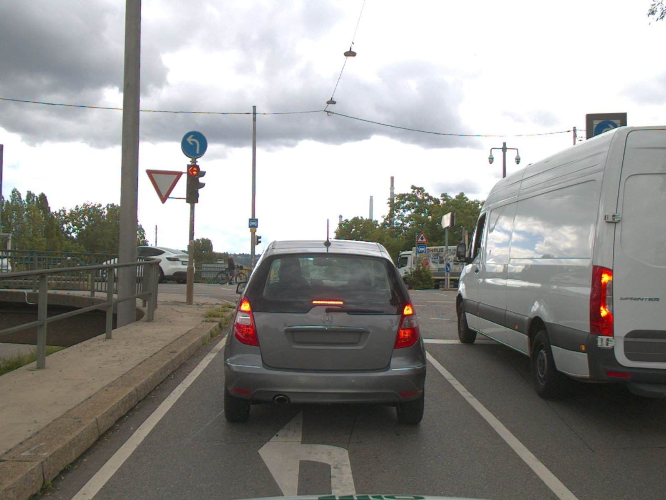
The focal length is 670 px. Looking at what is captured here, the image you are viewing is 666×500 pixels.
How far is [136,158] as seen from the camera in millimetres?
11956

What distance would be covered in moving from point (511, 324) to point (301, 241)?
147 inches

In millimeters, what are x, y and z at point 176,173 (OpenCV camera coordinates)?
(-3609, -1674, 15486)

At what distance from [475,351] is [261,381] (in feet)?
18.9

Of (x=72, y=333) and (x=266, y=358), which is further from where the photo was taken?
(x=72, y=333)

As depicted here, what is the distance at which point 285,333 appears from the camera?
17.9 feet

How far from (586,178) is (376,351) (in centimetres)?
278

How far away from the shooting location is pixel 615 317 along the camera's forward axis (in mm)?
6247

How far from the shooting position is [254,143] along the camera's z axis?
46818 mm

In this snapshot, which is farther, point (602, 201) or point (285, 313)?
point (602, 201)

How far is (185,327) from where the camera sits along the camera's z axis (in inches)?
436

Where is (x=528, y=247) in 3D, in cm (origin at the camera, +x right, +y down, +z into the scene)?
(235, -3, 810)

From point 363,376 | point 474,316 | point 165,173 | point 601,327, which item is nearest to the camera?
point 363,376

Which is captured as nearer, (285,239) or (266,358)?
(266,358)

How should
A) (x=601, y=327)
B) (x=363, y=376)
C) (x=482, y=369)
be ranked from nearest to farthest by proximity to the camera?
(x=363, y=376), (x=601, y=327), (x=482, y=369)

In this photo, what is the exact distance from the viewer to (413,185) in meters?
76.3

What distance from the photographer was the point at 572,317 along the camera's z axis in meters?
6.48

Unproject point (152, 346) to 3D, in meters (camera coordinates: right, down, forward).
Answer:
(-2.36, 1.20, 8.79)

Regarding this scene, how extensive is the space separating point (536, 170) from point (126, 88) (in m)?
7.41

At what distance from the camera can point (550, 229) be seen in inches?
288

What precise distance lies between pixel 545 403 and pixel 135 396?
402 cm

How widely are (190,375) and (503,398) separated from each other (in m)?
3.53

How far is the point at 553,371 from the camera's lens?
7107mm
